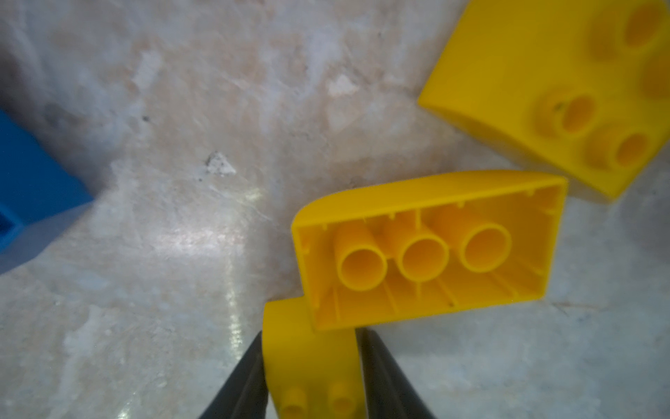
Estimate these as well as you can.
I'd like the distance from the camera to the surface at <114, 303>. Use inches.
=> 3.5 inches
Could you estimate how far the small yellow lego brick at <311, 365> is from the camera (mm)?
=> 75 millimetres
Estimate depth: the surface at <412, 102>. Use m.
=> 0.069 metres
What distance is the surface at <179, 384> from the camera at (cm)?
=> 10.4 centimetres
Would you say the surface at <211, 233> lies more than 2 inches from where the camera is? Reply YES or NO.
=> YES
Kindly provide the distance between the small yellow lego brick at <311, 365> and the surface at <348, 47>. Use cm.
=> 8.9 centimetres
